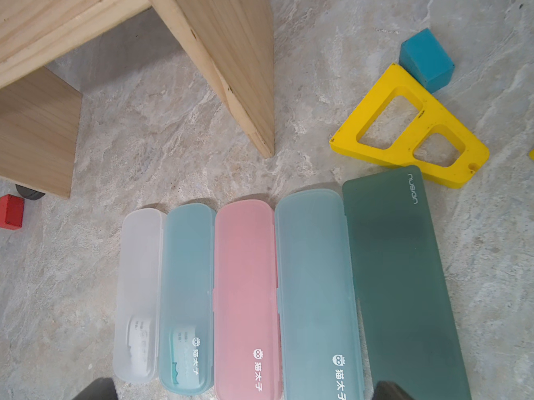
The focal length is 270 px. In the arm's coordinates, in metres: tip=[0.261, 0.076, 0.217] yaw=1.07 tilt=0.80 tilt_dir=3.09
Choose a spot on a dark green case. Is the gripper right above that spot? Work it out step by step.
Dark green case: pixel (413, 349)
Where the gripper would land: (326, 337)
Offset right in the picture ≈ 0.074 m
Offset up in the picture ≈ -0.005 m
Picture right, in the arm's axes = (cos(yaw), sin(yaw)) = (cos(1.07), sin(1.07)) = (0.480, 0.877)
Picture up, in the arm's axes = (-sin(yaw), cos(yaw)) = (-0.877, 0.480)
Move = offset right × picture right + offset up × picture up = 0.074 × (0.480, 0.877) + (-0.005) × (-0.877, 0.480) = (0.040, 0.062) m
New position = tip + move = (0.261, 0.076) + (0.040, 0.062) = (0.301, 0.138) m
Length of the move = √(0.040² + 0.062²) = 0.074 m
Lined up (within 0.02 m)? 0.074 ≥ 0.02, so no
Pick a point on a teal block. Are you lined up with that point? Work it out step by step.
Teal block: pixel (424, 58)
Where the gripper would land: (326, 337)
Offset right in the picture ≈ 0.110 m
Offset up in the picture ≈ 0.244 m
Picture right, in the arm's axes = (cos(yaw), sin(yaw)) = (cos(1.07), sin(1.07)) = (0.480, 0.877)
Picture up, in the arm's axes = (-sin(yaw), cos(yaw)) = (-0.877, 0.480)
Move = offset right × picture right + offset up × picture up = 0.110 × (0.480, 0.877) + 0.244 × (-0.877, 0.480) = (-0.161, 0.214) m
New position = tip + move = (0.261, 0.076) + (-0.161, 0.214) = (0.100, 0.290) m
Length of the move = √((-0.161)² + 0.214²) = 0.268 m
Lined up (within 0.02 m)? 0.268 ≥ 0.02, so no
